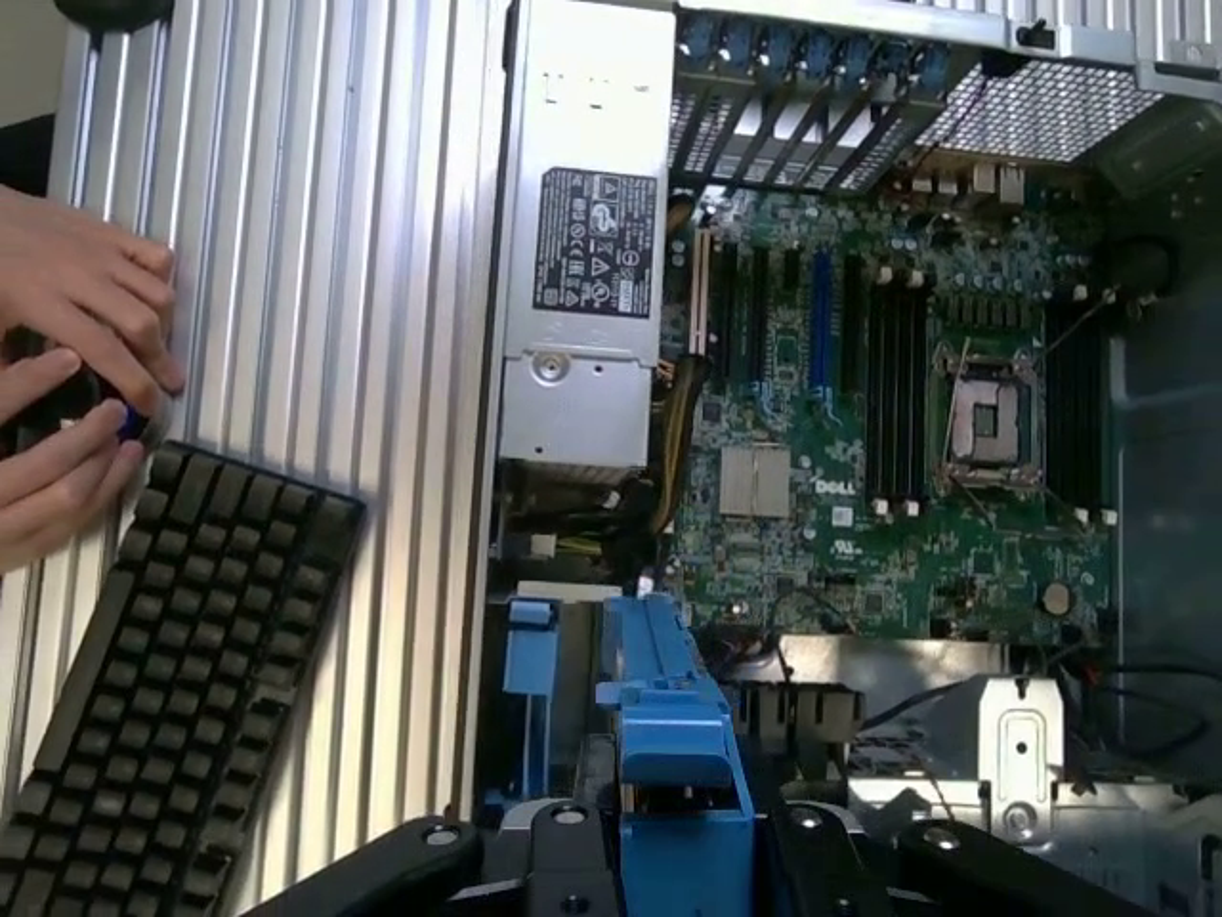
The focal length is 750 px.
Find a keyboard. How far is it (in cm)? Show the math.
Location: (138, 803)
Endpoints: (70, 667), (275, 742)
Apparent size = √((275 - 70)² + (742 - 667)²) = 218 px
Actual size ≈ 12.0 cm
Depth = focal length × actual size / apparent size = 750 × 12.0 / 218 = 41.3 cm
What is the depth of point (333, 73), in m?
0.491
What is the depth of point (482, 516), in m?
0.306
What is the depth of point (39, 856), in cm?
40.1
